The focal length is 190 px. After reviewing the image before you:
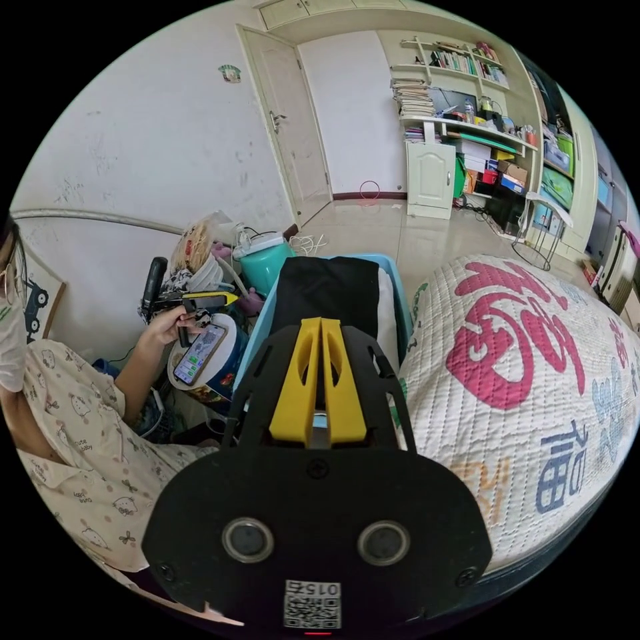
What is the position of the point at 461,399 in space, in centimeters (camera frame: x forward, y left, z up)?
(15.0, -14.2, -7.4)

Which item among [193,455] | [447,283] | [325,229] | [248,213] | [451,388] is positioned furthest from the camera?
[325,229]

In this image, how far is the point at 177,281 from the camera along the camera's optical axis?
2.043 ft

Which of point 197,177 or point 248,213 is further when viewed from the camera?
point 248,213

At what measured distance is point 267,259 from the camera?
1.00m

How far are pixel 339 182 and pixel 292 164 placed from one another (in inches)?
42.22

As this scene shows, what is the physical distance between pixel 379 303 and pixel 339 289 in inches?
4.70

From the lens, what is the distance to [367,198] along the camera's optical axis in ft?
8.15

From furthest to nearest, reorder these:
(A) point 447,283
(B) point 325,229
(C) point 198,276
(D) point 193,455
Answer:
(B) point 325,229 > (C) point 198,276 > (D) point 193,455 > (A) point 447,283

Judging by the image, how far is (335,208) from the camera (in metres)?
2.35

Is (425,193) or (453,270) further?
(425,193)

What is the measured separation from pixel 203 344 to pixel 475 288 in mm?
700

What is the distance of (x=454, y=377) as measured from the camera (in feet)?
0.55

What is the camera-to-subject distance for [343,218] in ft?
6.71

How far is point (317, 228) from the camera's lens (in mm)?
1972

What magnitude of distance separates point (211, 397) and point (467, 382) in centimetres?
63.3

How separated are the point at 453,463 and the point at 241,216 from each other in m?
1.75

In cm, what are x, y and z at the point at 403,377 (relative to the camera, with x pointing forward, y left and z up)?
(23.6, -11.1, -6.9)

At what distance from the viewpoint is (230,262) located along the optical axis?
1.04 meters

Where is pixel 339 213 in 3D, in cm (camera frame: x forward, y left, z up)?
(217.8, -24.0, 145.2)

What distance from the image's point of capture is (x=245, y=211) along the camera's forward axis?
131.8 cm

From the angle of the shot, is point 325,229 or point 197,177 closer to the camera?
point 197,177

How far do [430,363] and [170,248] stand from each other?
48.38 inches
